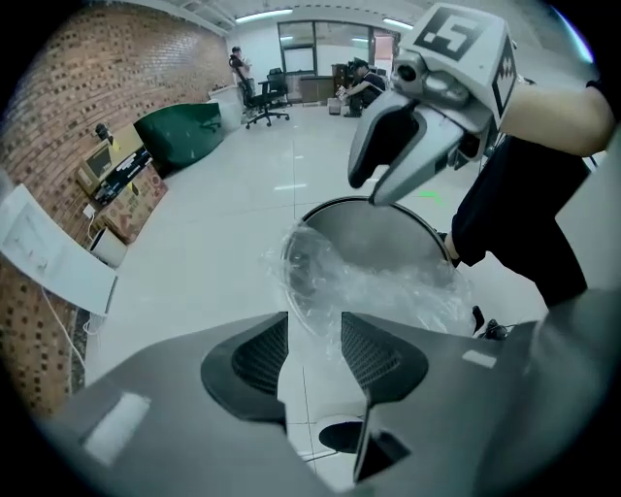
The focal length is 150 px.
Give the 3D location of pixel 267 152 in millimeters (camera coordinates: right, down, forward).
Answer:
(-382, -779, 1100)

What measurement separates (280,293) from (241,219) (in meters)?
0.416

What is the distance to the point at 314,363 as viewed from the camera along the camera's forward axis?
0.338 metres

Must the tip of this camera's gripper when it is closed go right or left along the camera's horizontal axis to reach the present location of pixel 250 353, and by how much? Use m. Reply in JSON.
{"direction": "left", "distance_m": 0.042}

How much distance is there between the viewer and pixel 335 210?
0.247m

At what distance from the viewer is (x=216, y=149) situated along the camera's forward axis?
1375 mm

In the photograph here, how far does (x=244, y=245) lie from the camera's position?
0.571m

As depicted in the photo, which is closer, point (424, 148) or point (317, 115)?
point (424, 148)

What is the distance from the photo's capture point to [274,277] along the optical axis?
0.490 m

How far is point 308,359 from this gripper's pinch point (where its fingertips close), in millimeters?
357

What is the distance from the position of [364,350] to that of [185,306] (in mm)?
637

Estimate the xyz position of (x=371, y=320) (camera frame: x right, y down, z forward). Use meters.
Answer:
(0.041, 0.053, 0.091)

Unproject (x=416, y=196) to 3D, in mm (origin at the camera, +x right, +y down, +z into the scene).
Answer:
(595, -273, 712)

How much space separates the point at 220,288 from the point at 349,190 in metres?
0.743

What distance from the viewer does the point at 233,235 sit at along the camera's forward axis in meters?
0.604

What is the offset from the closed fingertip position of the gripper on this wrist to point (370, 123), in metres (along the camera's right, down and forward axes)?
(0.053, -0.182, 0.014)

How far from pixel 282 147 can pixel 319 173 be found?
0.605 metres

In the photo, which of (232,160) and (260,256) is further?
(232,160)

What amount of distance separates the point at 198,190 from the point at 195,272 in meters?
0.693

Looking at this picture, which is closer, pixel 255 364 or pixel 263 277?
pixel 255 364

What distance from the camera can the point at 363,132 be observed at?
5.27 inches

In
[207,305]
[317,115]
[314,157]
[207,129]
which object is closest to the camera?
[207,305]

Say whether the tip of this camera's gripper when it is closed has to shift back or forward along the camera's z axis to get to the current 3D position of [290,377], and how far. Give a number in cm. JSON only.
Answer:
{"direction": "forward", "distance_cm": 20.7}

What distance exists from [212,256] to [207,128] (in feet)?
5.506

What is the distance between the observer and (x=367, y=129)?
0.422 ft

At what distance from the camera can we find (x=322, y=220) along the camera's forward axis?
245 mm

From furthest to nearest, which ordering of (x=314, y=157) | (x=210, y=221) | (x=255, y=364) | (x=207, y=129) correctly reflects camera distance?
1. (x=207, y=129)
2. (x=314, y=157)
3. (x=210, y=221)
4. (x=255, y=364)
